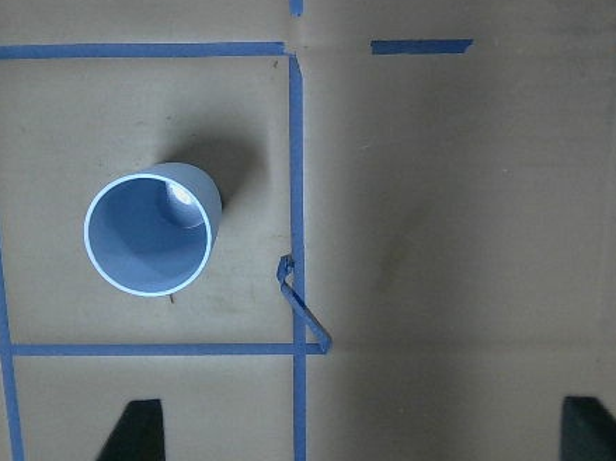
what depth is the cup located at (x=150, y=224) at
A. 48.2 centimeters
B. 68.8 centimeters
A. 48.2 centimeters
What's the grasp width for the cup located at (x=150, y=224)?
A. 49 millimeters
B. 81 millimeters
B. 81 millimeters
